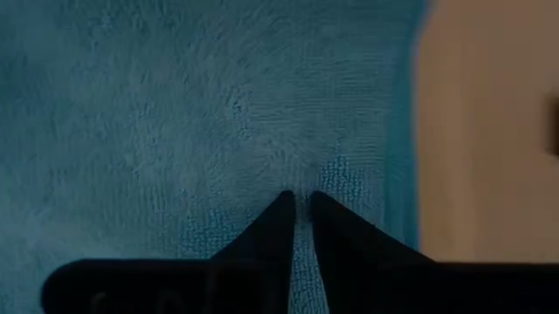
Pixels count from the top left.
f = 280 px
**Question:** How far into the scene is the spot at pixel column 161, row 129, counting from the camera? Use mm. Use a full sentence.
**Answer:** Along the camera's viewing axis, the spot at pixel column 161, row 129 is 100 mm out.

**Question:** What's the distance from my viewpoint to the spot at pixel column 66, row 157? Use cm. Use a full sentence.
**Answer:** The spot at pixel column 66, row 157 is at a depth of 9.8 cm.

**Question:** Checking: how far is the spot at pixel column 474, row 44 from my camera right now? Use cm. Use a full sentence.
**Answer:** In this image, the depth of the spot at pixel column 474, row 44 is roughly 11.2 cm.

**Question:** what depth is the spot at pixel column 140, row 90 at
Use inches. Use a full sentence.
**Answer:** The distance from the camera to the spot at pixel column 140, row 90 is 3.8 in.

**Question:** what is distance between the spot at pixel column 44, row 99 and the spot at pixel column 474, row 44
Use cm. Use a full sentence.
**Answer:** The real-world distance between the spot at pixel column 44, row 99 and the spot at pixel column 474, row 44 is approximately 16.1 cm.

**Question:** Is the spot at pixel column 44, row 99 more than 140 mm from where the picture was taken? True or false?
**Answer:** false

